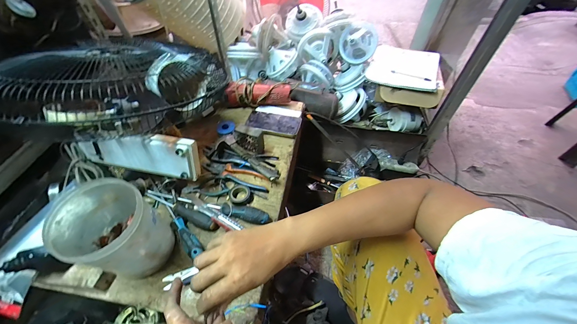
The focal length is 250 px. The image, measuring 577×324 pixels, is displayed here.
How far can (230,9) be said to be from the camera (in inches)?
34.55

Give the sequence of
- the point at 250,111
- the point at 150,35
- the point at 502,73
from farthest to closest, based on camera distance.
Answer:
the point at 502,73
the point at 150,35
the point at 250,111

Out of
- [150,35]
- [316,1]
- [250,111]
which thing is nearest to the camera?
[250,111]

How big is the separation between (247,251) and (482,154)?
126.2cm

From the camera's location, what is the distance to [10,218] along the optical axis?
52.9 cm

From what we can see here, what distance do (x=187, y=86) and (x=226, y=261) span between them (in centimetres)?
55.8

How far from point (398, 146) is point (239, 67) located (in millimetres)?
707

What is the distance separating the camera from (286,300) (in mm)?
740

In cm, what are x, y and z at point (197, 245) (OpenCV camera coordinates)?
(-18.7, 17.1, 51.2)

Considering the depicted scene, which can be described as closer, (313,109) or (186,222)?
(186,222)

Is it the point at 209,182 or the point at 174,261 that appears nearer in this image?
the point at 174,261

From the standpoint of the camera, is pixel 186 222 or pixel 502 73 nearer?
pixel 186 222

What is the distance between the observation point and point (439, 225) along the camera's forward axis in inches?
12.43

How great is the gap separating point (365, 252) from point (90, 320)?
0.752 metres

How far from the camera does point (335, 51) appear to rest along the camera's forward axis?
3.258 feet

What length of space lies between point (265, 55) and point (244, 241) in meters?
0.838

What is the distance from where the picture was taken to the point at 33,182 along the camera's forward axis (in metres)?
0.607

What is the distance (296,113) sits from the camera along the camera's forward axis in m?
0.802

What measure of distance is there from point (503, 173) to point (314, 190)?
2.852 feet

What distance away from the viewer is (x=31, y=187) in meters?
0.590

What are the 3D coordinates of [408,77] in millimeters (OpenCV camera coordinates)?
(443, -312, 923)

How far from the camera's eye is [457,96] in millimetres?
737

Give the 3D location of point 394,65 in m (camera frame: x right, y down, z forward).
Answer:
(0.423, -0.384, 0.992)
